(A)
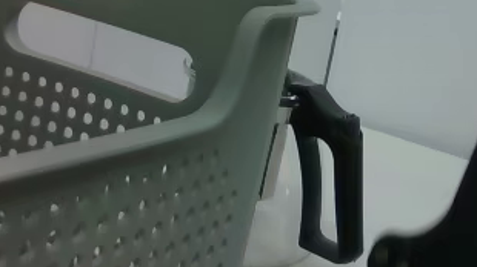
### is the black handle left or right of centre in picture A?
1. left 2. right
2

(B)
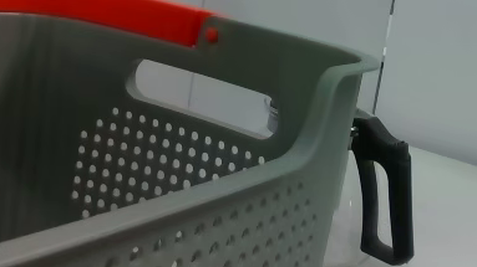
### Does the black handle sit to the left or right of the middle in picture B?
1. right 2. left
1

